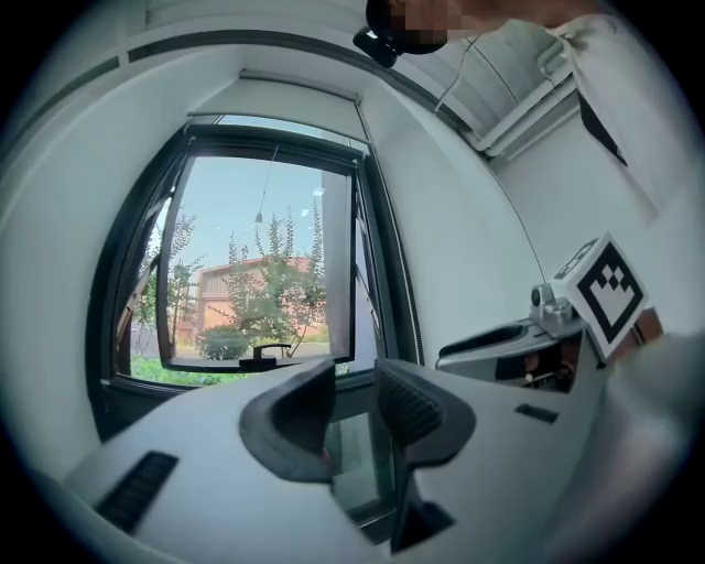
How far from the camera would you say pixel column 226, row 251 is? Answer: From the viewpoint of this photo, pixel column 226, row 251 is 45.3 cm away.
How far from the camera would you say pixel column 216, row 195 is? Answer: From the viewpoint of this photo, pixel column 216, row 195 is 44.3 cm away.
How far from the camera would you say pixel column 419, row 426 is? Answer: From the viewpoint of this photo, pixel column 419, row 426 is 6.0 cm away.
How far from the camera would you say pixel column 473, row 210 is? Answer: From the viewpoint of this photo, pixel column 473, row 210 is 27.2 cm away.
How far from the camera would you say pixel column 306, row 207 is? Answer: From the viewpoint of this photo, pixel column 306, row 207 is 57.6 cm away.
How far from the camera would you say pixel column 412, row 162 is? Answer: From the viewpoint of this photo, pixel column 412, row 162 is 41.6 cm away.
